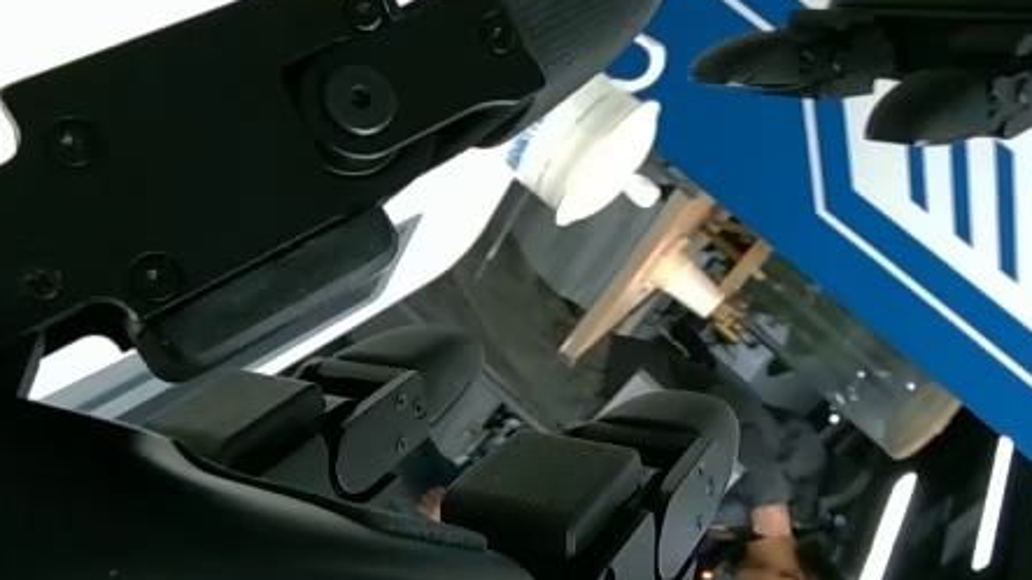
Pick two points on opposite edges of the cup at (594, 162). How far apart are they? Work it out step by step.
Actual size ≈ 8.7 cm
Edges: (544, 200), (657, 115)
Apparent size = √((657 − 544)² + (200 − 115)²) = 141 px
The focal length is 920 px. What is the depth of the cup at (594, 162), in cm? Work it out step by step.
Distance = focal length × actual size / apparent size = 920 × 8.7 / 141 = 56.8 cm
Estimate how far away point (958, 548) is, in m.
4.53
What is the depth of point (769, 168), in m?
1.20
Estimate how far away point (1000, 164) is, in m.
1.05
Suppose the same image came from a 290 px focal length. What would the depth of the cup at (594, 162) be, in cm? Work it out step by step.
Distance = focal length × actual size / apparent size = 290 × 8.7 / 141 = 17.9 cm
